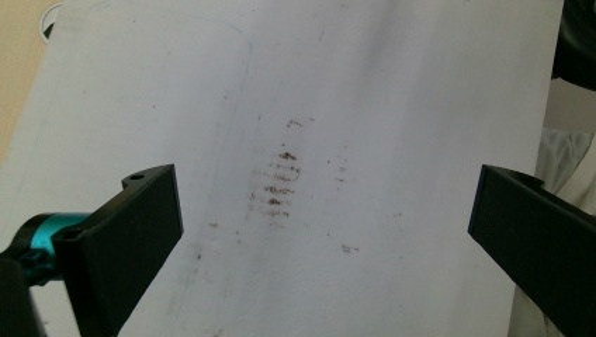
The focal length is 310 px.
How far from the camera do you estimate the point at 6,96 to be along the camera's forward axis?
321 mm

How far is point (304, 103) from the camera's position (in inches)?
11.95

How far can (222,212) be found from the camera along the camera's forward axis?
0.289 metres

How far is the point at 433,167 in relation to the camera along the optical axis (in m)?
0.298

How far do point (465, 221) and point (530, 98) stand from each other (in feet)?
0.472

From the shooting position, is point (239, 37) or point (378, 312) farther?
point (239, 37)

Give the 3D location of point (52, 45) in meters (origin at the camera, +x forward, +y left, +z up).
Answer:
(0.308, 0.250, 0.125)

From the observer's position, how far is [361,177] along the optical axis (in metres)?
0.295

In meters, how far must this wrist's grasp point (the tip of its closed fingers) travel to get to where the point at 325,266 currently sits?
0.191

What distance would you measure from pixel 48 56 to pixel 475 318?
1.602 feet

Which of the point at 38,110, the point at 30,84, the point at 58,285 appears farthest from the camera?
the point at 30,84

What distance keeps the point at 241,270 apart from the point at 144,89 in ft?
0.662

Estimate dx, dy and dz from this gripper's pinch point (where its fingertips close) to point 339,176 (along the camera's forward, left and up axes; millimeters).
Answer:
(181, -30, 0)

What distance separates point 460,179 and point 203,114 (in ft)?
0.853

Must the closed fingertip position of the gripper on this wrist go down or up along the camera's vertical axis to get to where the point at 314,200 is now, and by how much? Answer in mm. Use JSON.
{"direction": "down", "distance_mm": 23}

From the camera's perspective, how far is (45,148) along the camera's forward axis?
0.295m

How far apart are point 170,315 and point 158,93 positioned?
0.212 metres

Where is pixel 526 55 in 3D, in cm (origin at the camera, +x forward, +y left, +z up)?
(31.4, -23.7, 11.8)

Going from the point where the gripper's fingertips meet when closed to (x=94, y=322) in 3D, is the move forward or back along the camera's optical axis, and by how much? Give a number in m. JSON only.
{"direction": "back", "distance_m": 0.051}

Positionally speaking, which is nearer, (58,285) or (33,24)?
(58,285)

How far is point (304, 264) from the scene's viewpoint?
284 millimetres

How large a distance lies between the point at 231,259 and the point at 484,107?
0.290m

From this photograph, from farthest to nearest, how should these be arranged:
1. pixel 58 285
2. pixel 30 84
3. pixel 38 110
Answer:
pixel 30 84
pixel 38 110
pixel 58 285

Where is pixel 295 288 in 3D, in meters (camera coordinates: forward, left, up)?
(0.282, 0.002, -0.111)

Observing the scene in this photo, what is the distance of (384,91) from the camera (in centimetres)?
30.6

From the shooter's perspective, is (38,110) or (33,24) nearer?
(38,110)

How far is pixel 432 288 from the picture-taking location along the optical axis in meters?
0.284
